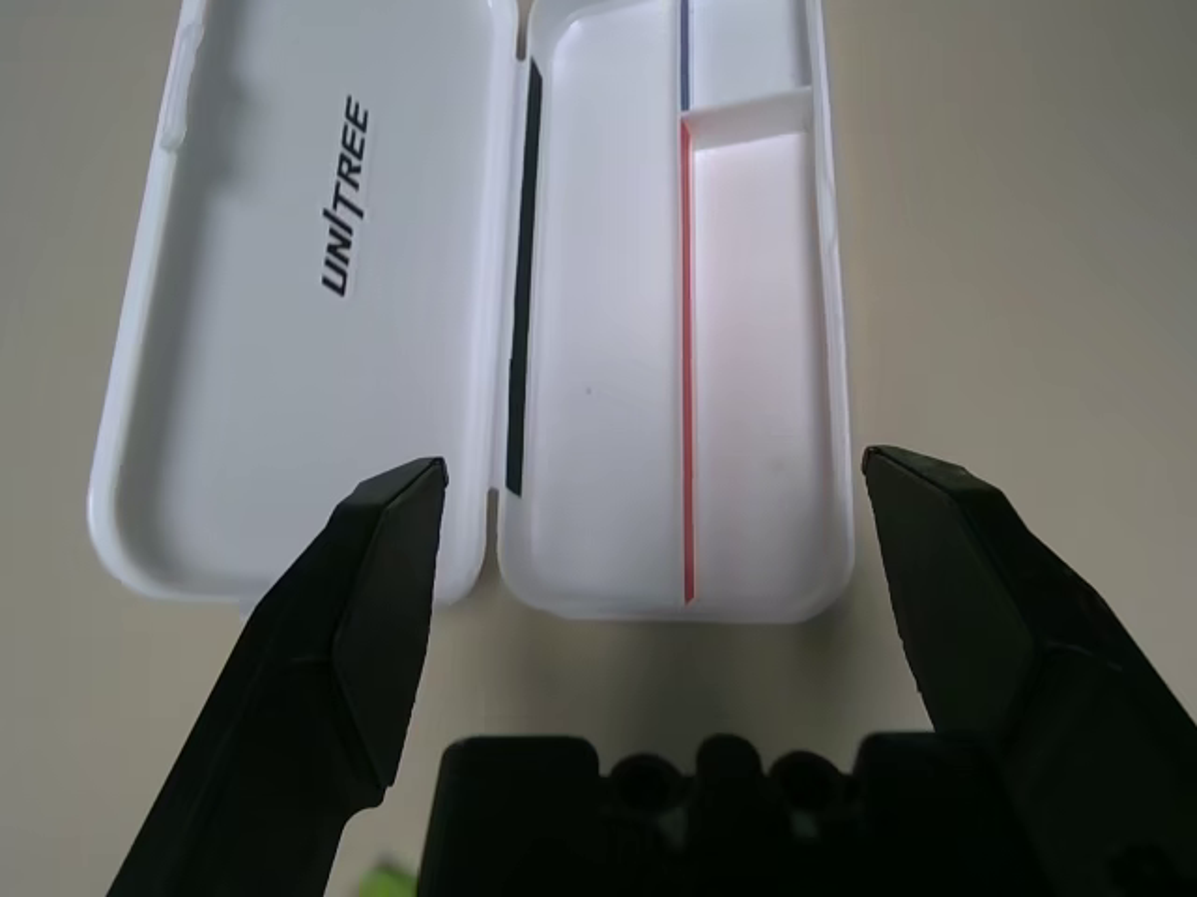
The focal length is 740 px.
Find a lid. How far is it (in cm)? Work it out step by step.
Pixel: (309, 337)
Endpoints: (129, 284), (500, 309)
Span in the image = sqrt((500 - 129)**2 + (309 - 284)**2) = 372 px
True span ~ 8.7 cm
Depth = focal length * true span / span in the image = 740 * 8.7 / 372 = 17.3 cm
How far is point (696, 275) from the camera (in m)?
0.20
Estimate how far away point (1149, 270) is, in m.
0.17
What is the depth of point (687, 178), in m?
0.20
